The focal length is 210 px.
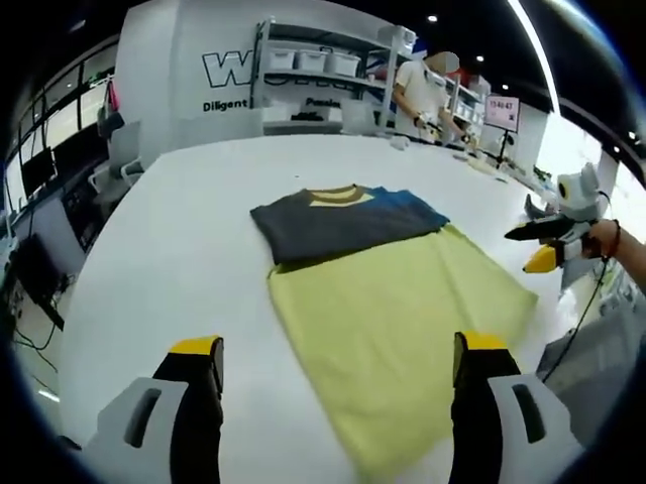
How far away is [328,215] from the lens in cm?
35.0

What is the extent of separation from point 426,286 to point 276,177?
15.69 inches

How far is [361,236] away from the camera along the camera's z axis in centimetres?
31.2

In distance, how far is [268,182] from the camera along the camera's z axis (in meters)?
0.456

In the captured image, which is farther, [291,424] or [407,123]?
[407,123]

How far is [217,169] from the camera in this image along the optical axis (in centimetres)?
51.2

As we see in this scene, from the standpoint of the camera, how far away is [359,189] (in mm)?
457

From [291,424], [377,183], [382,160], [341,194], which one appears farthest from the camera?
[382,160]

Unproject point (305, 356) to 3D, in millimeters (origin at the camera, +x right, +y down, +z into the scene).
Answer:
(-20, 100, 169)

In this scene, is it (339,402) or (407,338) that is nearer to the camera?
(339,402)

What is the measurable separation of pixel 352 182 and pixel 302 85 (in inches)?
99.40

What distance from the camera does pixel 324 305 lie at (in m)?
0.216

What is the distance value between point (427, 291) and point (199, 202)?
1.389 ft

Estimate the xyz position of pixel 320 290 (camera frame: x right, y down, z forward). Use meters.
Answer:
(-0.008, 0.053, 0.230)

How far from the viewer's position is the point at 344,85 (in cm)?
240.3

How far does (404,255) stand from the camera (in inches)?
11.59

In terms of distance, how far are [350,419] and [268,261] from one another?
201 millimetres

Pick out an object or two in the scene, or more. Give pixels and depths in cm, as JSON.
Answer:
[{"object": "yellow template", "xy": [404, 323], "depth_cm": 20.4}, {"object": "white table", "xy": [162, 252], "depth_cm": 24.4}]
